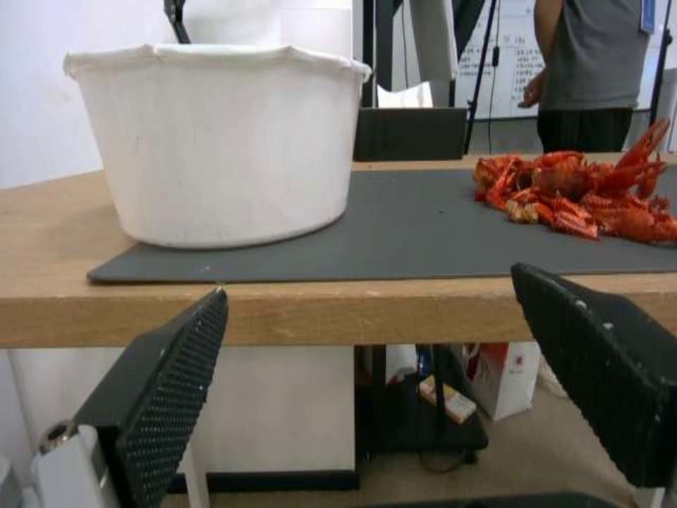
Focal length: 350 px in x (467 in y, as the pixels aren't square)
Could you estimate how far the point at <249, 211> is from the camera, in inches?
Around 8.4 inches
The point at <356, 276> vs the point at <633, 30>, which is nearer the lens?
The point at <356, 276>
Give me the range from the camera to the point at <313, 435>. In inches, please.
Around 39.4 inches
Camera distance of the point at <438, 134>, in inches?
Around 26.5 inches
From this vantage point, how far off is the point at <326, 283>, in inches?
Around 7.1 inches
